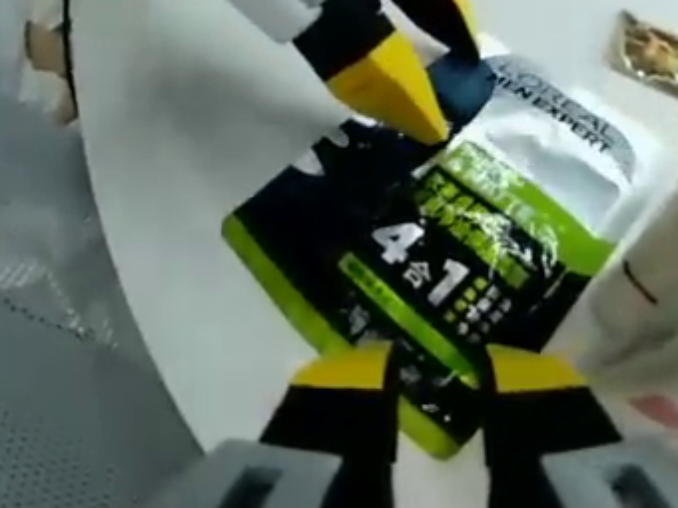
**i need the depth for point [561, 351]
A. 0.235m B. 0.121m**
B

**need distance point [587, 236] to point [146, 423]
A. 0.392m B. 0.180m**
B

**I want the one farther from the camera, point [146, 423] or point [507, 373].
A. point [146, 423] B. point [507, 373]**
A

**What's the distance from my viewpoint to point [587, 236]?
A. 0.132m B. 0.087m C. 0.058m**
A

